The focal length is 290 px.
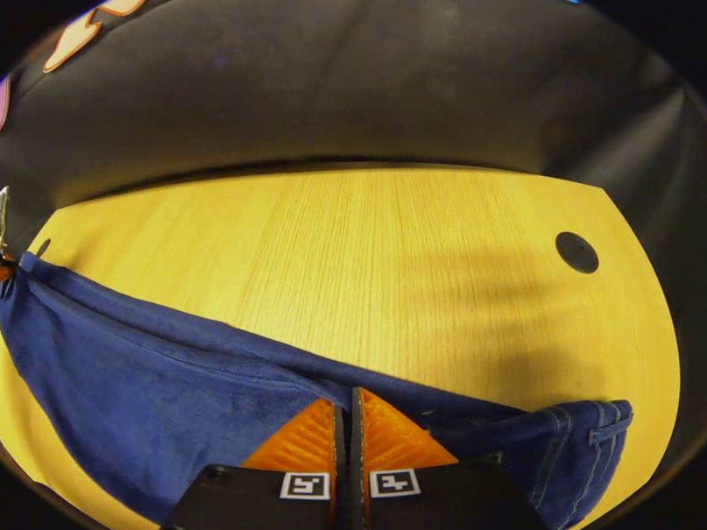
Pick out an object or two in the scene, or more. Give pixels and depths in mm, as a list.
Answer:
- bench [353, 252]: 238 mm

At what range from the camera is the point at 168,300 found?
215mm

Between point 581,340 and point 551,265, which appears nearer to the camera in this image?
point 581,340

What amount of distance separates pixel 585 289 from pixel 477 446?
0.628 ft

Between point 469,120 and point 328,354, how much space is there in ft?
0.969

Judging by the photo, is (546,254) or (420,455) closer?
(420,455)

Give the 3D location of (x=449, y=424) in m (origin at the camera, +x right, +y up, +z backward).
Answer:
(0.059, -0.107, -0.136)

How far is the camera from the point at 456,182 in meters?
0.292

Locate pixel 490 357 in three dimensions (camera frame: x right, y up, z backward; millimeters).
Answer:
(97, -73, -172)

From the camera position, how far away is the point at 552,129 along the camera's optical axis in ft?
0.789

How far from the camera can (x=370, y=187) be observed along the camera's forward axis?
29.2cm

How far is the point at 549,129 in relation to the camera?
241 millimetres

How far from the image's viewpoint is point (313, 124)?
26.6 centimetres

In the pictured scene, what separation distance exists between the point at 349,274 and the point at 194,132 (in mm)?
268

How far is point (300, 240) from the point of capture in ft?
0.819

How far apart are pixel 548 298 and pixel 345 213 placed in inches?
8.19

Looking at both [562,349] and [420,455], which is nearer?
[420,455]

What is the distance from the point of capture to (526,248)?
23.1 centimetres
